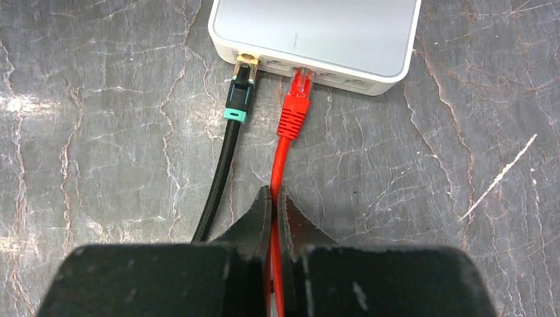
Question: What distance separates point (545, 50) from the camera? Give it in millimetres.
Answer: Approximately 170 millimetres.

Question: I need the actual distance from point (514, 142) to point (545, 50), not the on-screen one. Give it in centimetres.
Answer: That's roughly 6.0 centimetres.

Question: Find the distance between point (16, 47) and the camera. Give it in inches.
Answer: Approximately 6.4 inches.

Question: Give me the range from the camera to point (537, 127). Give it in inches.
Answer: About 6.6 inches from the camera.

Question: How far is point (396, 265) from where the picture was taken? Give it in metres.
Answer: Looks like 0.033 metres.

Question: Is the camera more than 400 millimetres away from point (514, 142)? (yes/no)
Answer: No

